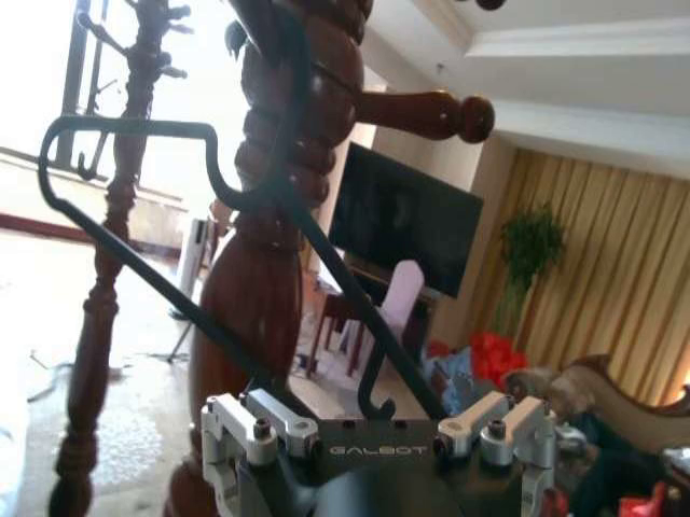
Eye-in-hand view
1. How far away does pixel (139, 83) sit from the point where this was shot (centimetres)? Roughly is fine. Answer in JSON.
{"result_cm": 89}
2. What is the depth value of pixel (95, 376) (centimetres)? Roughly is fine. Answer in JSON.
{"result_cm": 96}
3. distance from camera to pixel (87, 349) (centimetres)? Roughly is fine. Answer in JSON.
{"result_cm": 94}
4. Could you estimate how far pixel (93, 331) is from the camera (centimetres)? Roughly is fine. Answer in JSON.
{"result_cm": 94}
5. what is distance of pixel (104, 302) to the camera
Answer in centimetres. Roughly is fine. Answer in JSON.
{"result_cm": 94}
